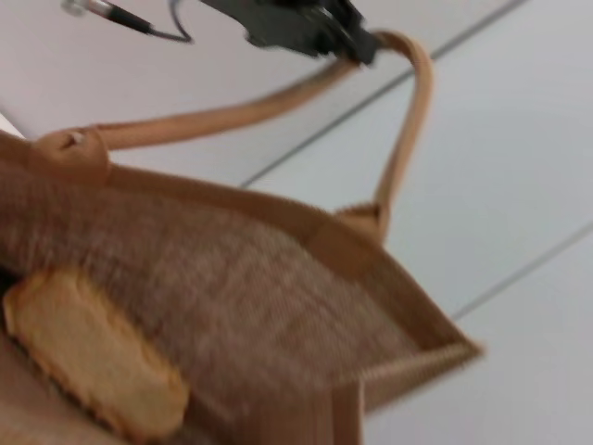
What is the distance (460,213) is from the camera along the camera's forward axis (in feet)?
1.828

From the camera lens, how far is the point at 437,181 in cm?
56.6

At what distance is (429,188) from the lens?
22.41 inches

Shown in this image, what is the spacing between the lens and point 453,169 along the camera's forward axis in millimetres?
560

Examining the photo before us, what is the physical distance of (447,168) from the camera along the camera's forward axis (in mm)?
562

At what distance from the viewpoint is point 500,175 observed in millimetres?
545

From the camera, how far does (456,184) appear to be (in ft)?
1.833

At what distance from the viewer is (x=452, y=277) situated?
55.8cm
